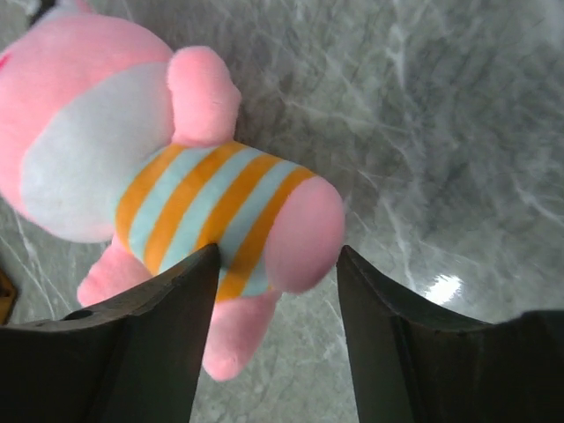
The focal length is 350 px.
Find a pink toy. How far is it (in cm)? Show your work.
Pixel: (120, 152)
Opposite edges: (24, 36), (271, 318)
Span in pixels = sqrt((271 - 24)^2 + (318 - 36)^2) = 375 px
Actual span: about 15.7 cm
Distance from the camera = focal length * actual span / span in pixels = 350 * 15.7 / 375 = 14.7 cm
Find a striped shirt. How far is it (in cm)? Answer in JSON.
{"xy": [190, 198], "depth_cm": 13.8}
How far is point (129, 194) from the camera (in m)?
0.15
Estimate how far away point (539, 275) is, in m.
0.15
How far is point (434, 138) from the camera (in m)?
0.15
